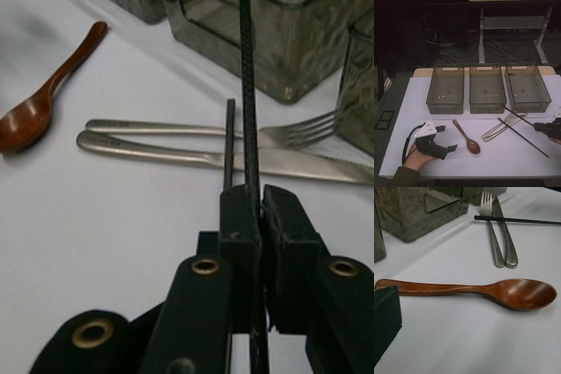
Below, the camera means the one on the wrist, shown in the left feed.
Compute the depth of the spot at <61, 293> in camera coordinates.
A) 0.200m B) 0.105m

A

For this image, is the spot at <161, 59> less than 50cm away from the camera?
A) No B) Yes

B

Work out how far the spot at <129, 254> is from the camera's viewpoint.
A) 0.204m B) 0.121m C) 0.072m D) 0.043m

A

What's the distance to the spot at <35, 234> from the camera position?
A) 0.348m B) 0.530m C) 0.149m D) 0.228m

D

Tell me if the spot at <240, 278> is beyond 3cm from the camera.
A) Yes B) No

A

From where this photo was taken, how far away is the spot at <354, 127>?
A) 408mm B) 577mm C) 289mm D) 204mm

D

